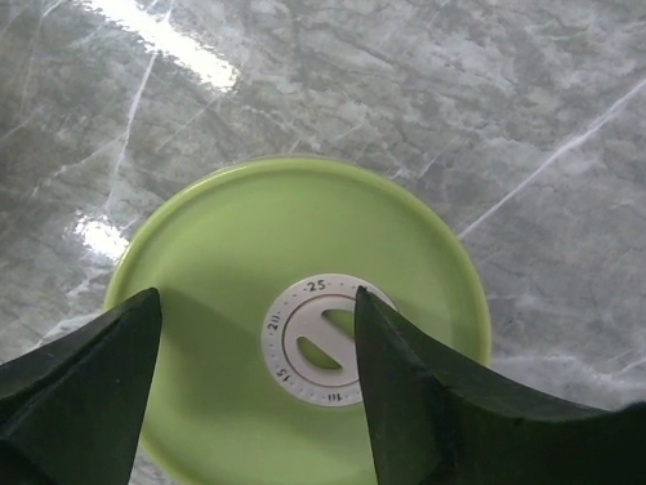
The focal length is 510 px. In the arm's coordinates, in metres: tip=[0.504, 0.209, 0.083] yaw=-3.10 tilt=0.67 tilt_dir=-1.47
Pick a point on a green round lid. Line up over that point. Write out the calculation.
Green round lid: at (239, 252)
Going straight down, the gripper lands at: (254, 302)
Offset right in the picture ≈ -0.004 m
Offset up in the picture ≈ 0.015 m
Picture right, in the arm's axes = (cos(yaw), sin(yaw)) = (cos(-3.10), sin(-3.10)) = (-0.999, -0.042)
Picture up, in the arm's axes = (-sin(yaw), cos(yaw)) = (0.042, -0.999)
Move = offset right · picture right + offset up · picture up = -0.004 · (-0.999, -0.042) + 0.015 · (0.042, -0.999) = (0.005, -0.015) m
Goal = tip + move = (0.504, 0.209) + (0.005, -0.015) = (0.509, 0.194) m
Distance to move = √(0.005² + (-0.015)²) = 0.016 m
Lined up to begin with (within 0.02 m)? 0.016 < 0.02, so yes
